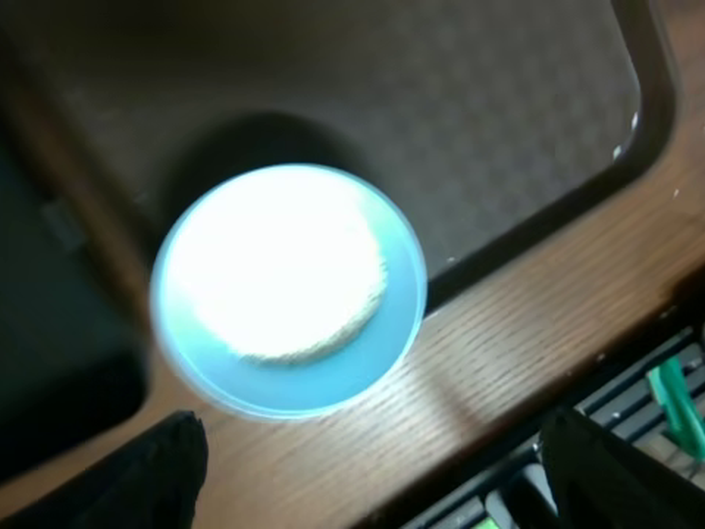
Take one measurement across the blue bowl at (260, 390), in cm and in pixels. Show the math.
Real span ≈ 12.4 cm
Edge pixels: (168, 358), (408, 224)
Span in pixels = √((408 - 168)² + (358 - 224)²) = 275 px
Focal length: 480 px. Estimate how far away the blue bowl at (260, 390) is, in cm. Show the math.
Distance from the camera = focal length × real span / span in pixels = 480 × 12.4 / 275 = 21.6 cm
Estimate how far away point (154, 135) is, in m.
0.23
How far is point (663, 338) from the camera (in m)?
0.31
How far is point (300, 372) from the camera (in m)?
0.26
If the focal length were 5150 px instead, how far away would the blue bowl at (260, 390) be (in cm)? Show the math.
Distance from the camera = focal length × real span / span in pixels = 5150 × 12.4 / 275 = 232.2 cm
